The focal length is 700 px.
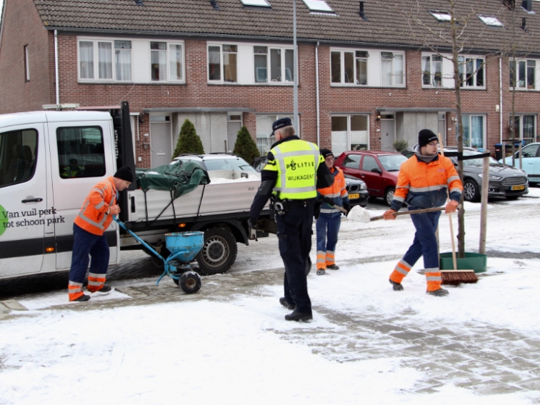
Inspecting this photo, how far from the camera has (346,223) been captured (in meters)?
16.8

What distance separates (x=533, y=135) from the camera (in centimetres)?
3685

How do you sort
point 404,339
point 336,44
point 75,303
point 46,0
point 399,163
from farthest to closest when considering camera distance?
point 336,44, point 46,0, point 399,163, point 75,303, point 404,339

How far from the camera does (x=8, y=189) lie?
28.3ft

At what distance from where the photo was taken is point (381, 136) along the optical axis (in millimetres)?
32245

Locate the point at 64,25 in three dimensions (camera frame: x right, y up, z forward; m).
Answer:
(-7.35, 6.34, 24.95)

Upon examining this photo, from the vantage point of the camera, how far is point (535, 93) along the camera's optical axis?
36.4m

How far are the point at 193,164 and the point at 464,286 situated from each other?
4.14 m

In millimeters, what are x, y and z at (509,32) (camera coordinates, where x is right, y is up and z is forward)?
(11790, 8362, 34632)

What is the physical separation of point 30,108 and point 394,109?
51.9ft

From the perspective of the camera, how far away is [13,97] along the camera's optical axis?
3005 centimetres

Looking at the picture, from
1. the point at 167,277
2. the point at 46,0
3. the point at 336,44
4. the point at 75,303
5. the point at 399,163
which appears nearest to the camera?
the point at 75,303

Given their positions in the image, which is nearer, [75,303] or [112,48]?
[75,303]

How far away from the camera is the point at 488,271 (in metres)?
9.41

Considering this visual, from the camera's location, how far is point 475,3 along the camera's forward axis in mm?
36958

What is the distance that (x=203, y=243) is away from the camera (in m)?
10.1

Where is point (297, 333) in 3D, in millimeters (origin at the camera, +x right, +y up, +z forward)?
(257, -1232, 6528)

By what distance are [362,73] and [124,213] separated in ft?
77.1

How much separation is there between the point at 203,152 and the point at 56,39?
679 centimetres

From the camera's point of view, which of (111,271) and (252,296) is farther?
(111,271)

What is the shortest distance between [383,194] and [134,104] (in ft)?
37.1

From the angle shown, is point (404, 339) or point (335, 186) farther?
point (335, 186)

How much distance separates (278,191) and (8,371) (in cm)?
302
